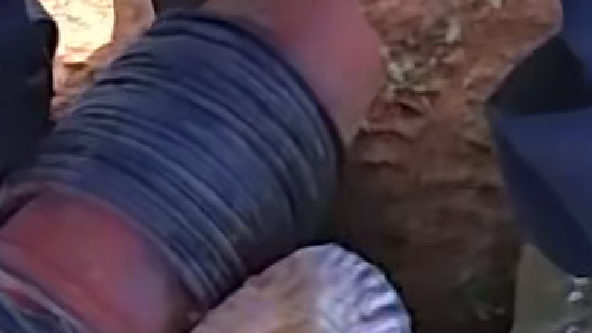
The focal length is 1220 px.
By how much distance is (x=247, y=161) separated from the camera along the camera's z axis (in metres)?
0.424

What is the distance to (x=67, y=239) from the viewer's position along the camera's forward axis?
400mm

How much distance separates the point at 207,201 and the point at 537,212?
10.6 centimetres

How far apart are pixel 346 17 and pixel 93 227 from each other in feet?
0.470

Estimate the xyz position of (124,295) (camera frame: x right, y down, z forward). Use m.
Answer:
(-0.056, 0.042, 0.396)

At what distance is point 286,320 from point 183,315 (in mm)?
34

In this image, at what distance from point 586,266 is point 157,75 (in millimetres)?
158

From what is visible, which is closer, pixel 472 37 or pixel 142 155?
pixel 142 155

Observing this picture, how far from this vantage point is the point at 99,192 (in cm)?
39.5

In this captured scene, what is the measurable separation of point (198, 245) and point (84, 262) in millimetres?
38

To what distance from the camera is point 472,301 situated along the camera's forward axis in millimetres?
481

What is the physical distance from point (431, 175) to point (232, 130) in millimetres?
122

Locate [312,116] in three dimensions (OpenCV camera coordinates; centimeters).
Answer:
(0.6, -1.8, 44.4)

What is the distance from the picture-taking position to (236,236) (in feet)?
1.347

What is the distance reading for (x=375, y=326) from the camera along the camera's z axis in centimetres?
40.0

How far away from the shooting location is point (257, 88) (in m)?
0.435

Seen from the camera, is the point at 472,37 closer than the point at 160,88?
No

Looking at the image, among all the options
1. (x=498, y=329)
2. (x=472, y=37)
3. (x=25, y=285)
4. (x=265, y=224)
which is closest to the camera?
(x=25, y=285)

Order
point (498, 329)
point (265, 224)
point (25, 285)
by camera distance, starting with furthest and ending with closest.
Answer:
point (498, 329) → point (265, 224) → point (25, 285)

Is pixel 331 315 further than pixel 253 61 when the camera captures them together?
No

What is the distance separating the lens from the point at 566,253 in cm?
39.1

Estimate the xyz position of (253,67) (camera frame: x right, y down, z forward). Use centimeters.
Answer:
(-1.5, -3.6, 43.7)

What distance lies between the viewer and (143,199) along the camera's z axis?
39.7 centimetres
